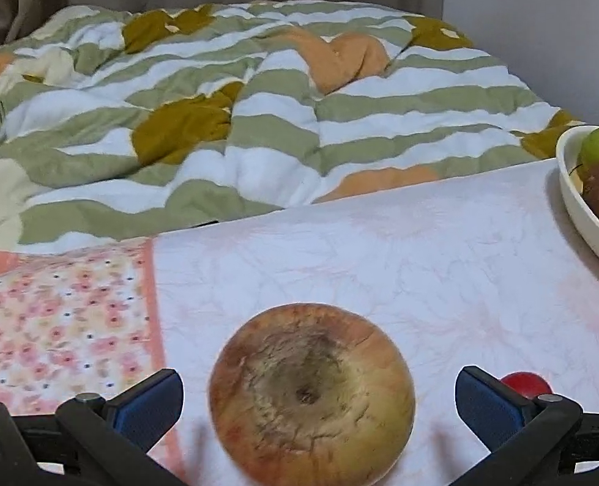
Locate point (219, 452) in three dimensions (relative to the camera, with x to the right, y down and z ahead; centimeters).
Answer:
(-3.4, 8.6, 17.3)

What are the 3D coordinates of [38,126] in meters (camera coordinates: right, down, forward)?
(-0.427, -0.195, 0.648)

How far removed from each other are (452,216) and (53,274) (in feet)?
0.796

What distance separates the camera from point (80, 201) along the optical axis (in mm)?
529

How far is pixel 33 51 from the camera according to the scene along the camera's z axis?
819 mm

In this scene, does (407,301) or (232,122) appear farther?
(232,122)

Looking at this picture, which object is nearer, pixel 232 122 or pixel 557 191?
pixel 557 191

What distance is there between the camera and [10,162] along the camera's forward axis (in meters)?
0.536

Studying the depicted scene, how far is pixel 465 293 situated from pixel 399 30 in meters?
0.876

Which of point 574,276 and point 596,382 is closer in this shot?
point 596,382

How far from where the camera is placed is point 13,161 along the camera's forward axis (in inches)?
21.21

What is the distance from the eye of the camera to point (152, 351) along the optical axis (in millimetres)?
204

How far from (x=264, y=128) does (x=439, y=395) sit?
44.9 centimetres

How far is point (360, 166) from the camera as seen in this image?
609 millimetres

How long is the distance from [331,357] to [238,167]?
0.414m

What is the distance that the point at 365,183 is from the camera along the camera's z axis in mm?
553

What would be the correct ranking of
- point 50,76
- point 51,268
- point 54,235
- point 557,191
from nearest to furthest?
1. point 51,268
2. point 557,191
3. point 54,235
4. point 50,76

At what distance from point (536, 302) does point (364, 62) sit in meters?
0.694

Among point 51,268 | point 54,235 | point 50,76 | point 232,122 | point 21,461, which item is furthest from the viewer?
point 50,76

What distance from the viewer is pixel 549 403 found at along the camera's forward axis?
0.304 ft

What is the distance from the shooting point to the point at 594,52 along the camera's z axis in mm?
781

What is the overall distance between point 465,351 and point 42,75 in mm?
897

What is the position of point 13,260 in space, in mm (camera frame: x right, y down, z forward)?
(-192, 9, 265)
